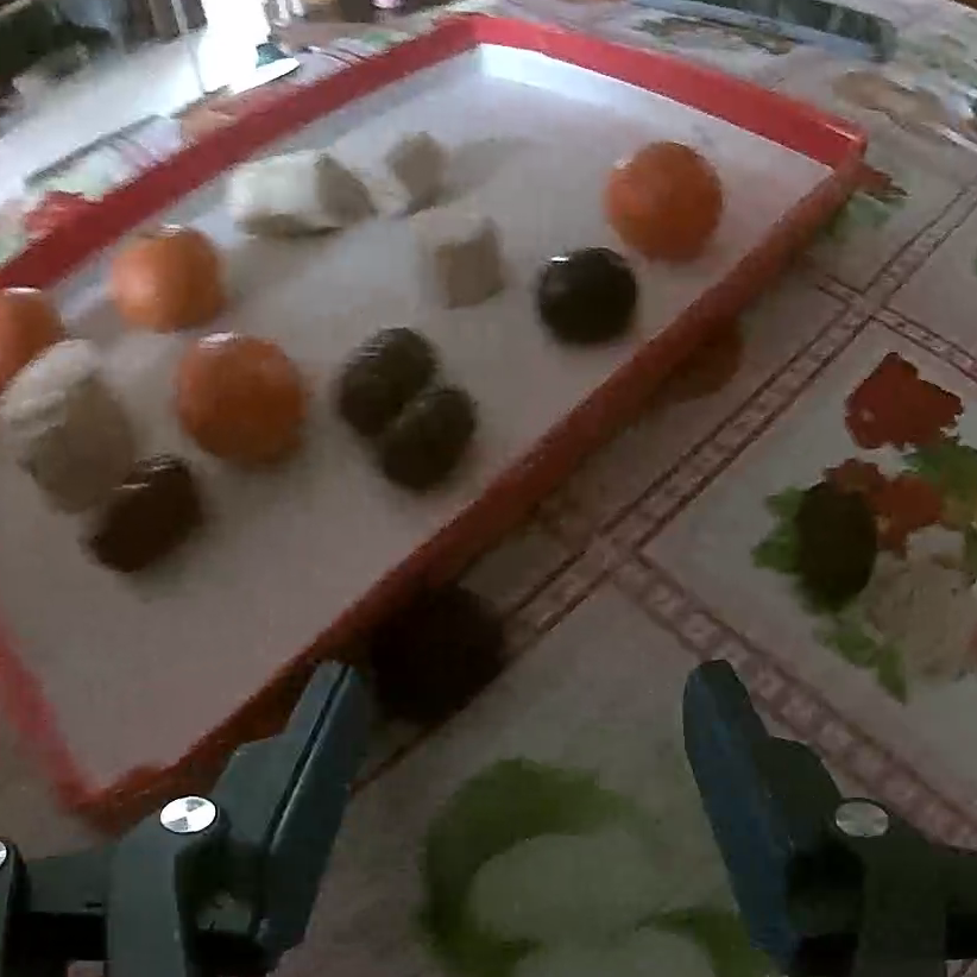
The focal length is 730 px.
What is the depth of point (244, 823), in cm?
7.6
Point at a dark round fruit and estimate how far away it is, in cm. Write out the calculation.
Position in the image: (584, 292)
Endpoints: (536, 295), (636, 295)
Size in pixels = 636 - 536 = 100 px
Real size ≈ 2.6 cm
Depth = focal length * real size / size in pixels = 730 * 2.6 / 100 = 19.0 cm
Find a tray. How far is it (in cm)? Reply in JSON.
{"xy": [136, 684], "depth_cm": 14.0}
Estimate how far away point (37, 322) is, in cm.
18.4
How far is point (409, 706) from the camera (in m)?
0.139
